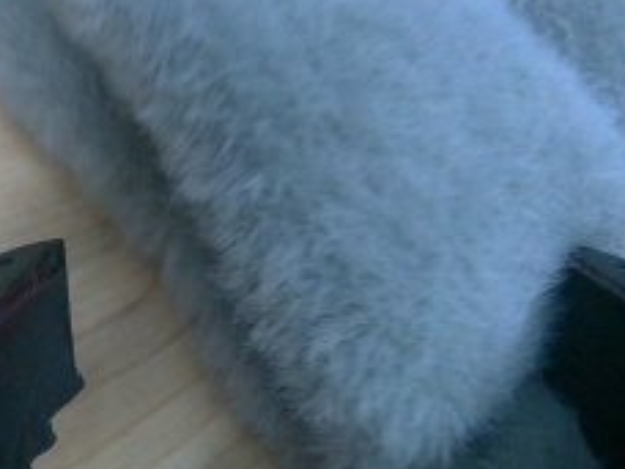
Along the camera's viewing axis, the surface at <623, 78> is twelve centimetres out.
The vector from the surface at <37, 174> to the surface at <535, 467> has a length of ten centimetres.
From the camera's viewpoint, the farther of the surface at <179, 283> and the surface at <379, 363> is the surface at <179, 283>.
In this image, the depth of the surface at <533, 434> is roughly nine centimetres.
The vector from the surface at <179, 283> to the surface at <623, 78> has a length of nine centimetres.
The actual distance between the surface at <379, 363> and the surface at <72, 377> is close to five centimetres.
